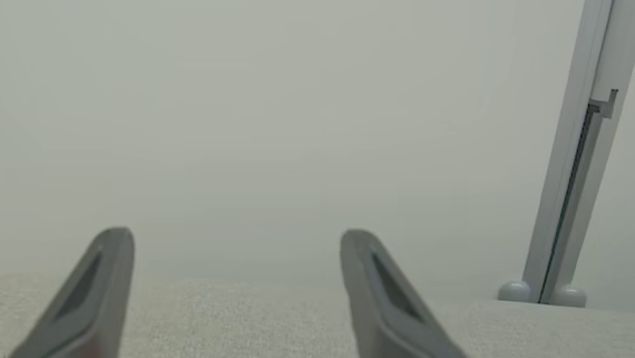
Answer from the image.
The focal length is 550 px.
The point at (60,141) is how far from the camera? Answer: About 29.7 inches.
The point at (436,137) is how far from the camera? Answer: About 28.6 inches.
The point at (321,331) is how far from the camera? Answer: About 16.1 inches.
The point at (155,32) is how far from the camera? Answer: About 27.6 inches.
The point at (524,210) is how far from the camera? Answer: About 29.6 inches.
